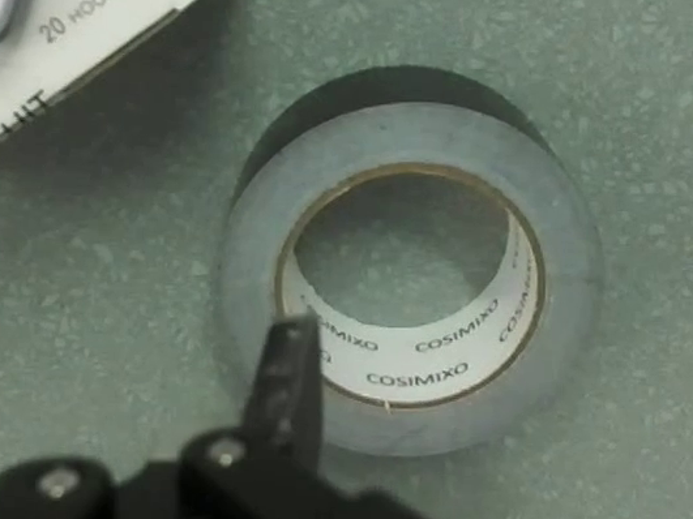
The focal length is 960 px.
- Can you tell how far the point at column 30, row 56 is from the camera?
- The point at column 30, row 56 sits about 21.7cm away.
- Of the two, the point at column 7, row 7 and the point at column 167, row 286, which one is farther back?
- The point at column 167, row 286 is farther.
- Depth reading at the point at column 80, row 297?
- 34.6cm or so.
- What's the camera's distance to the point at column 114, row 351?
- 35.6cm from the camera.
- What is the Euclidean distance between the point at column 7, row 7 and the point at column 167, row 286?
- Roughly 15.8cm.
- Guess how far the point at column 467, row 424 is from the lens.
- About 30.6cm from the camera.
